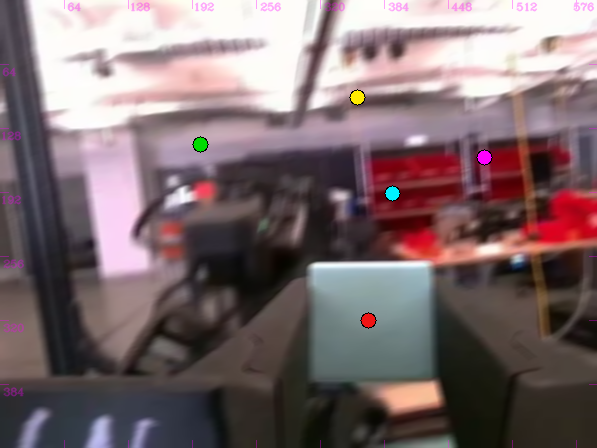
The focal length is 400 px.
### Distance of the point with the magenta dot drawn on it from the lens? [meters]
4.28 metres

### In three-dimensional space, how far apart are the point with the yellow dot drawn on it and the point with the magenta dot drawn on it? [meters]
1.54 metres

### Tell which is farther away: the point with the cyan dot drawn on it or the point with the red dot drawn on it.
the point with the cyan dot drawn on it

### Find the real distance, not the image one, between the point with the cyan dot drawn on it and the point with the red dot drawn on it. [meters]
4.32 metres

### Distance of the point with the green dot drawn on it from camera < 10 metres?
yes

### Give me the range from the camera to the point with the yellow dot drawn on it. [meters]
4.41 metres

